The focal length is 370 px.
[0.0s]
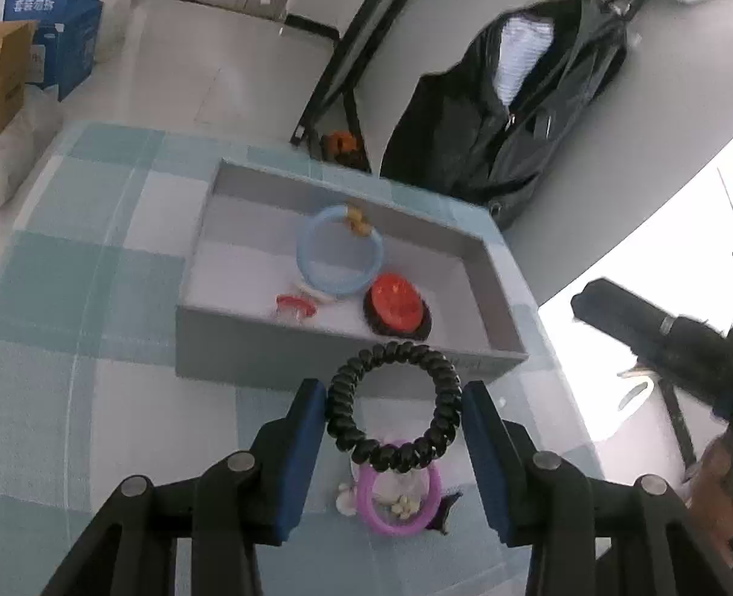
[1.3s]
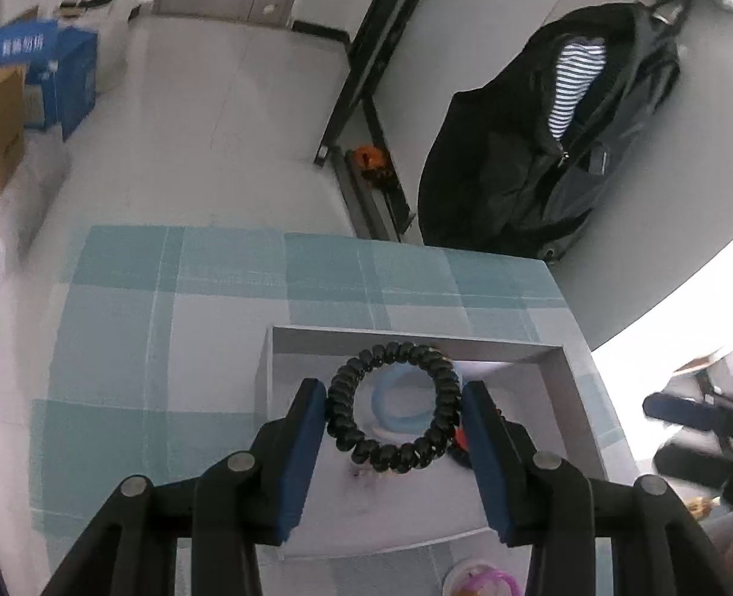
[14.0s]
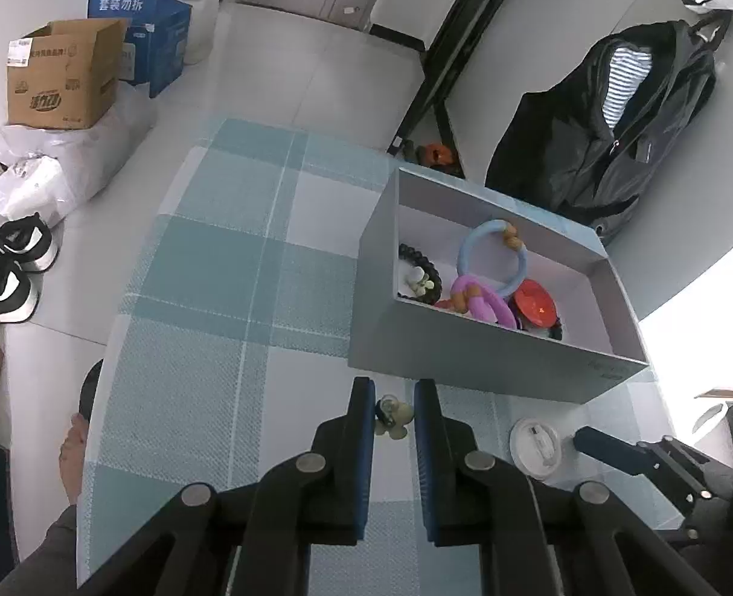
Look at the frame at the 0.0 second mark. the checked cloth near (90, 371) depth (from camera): 14.0 centimeters
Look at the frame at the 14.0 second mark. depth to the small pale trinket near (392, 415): 11.7 centimeters
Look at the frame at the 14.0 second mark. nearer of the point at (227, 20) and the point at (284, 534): the point at (284, 534)
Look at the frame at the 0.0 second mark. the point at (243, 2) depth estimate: 159.8 centimeters
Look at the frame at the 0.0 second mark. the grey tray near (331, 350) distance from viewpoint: 15.6 centimeters
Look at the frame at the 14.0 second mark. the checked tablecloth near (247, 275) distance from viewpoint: 19.9 centimeters
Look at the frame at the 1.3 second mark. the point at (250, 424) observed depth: 18.2 centimeters
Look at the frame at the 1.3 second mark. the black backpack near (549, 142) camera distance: 33.0 centimeters
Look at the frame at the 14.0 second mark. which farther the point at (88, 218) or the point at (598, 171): the point at (88, 218)
